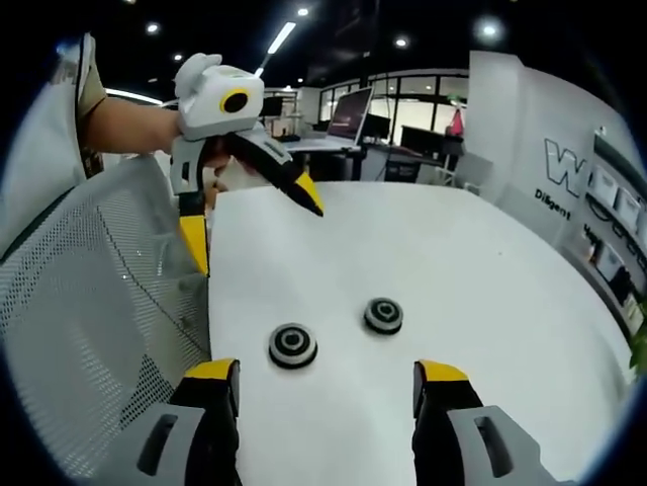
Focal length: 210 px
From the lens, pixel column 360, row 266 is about 12.0 inches away.
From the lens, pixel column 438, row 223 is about 18.8 inches away.
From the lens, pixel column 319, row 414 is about 5.5 inches away.
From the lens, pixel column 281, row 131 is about 144.1 inches away.
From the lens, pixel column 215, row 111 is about 5.2 inches away.
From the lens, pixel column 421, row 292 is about 10.7 inches away.
